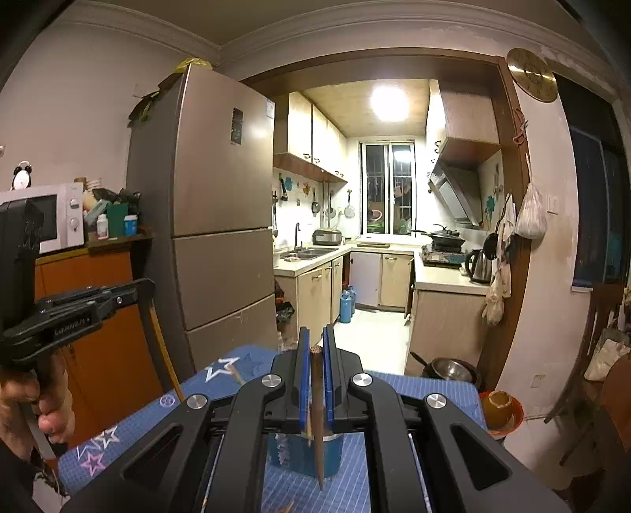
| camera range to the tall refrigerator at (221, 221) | 90.0 cm |
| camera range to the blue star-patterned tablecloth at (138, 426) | 35.7 cm |
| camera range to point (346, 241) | 327.7 cm |
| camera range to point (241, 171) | 95.7 cm |
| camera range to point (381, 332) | 240.4 cm |
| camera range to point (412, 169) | 294.4 cm |
